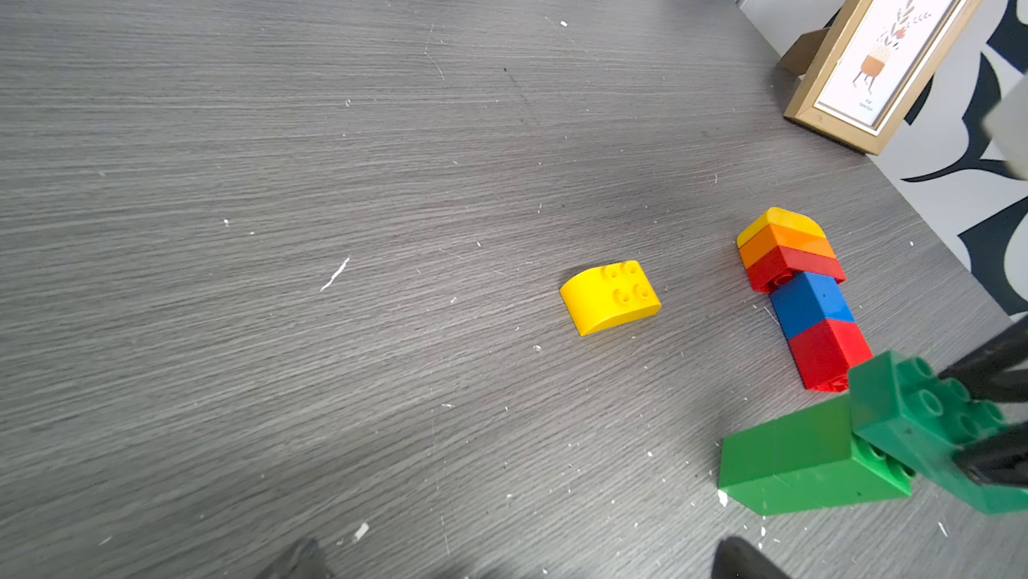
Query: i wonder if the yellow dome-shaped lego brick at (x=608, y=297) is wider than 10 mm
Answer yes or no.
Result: yes
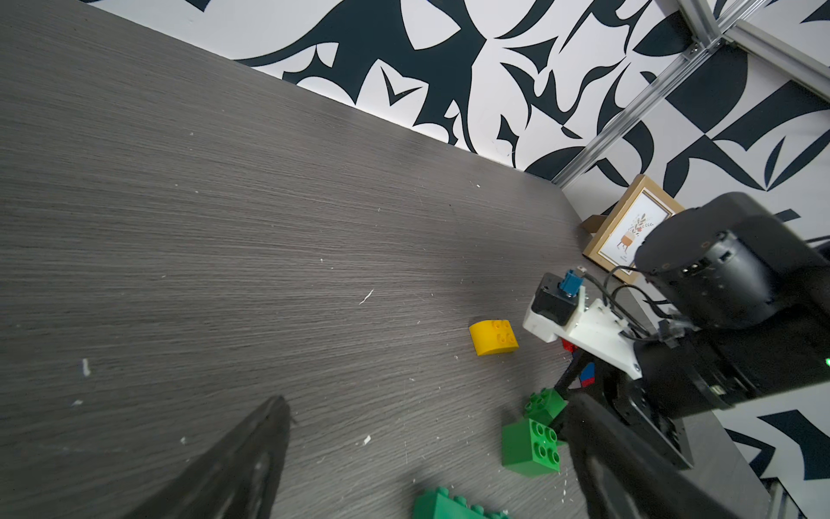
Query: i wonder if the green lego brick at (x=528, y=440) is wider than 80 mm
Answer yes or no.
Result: no
